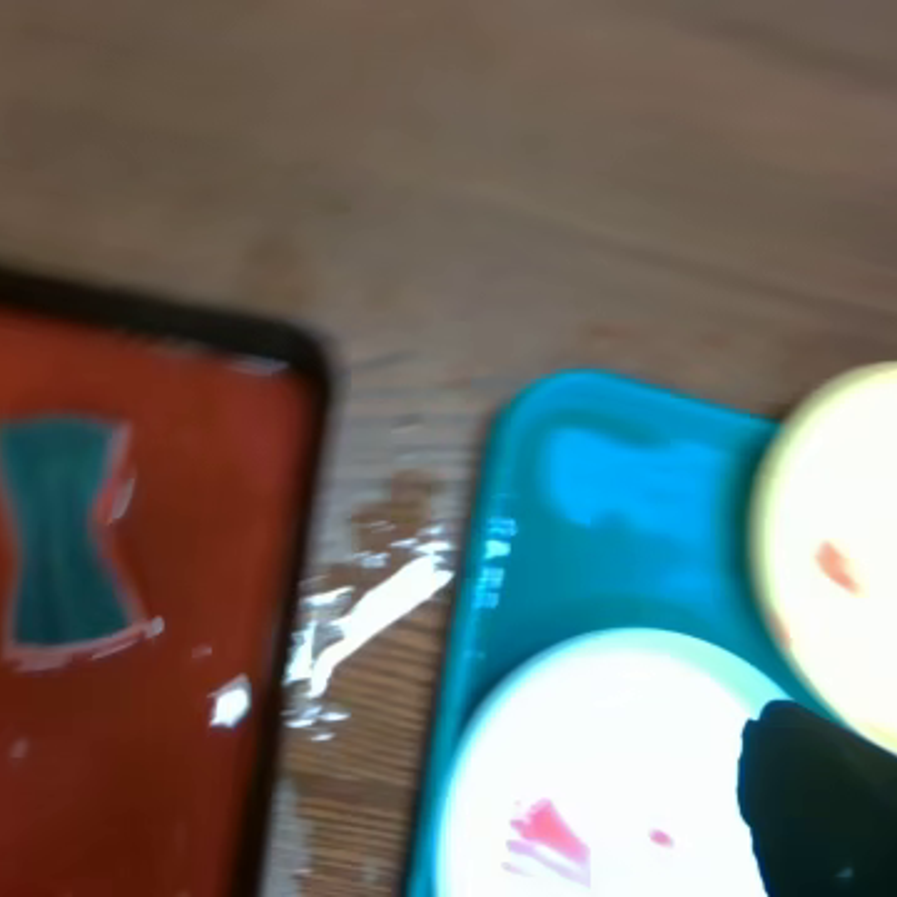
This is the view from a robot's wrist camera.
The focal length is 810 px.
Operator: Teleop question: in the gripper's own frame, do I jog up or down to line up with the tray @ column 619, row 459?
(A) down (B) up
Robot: A
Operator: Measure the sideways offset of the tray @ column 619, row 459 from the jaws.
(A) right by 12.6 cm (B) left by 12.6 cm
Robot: A
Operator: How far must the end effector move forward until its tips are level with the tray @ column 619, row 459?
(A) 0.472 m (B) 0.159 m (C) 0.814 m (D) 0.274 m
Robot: D
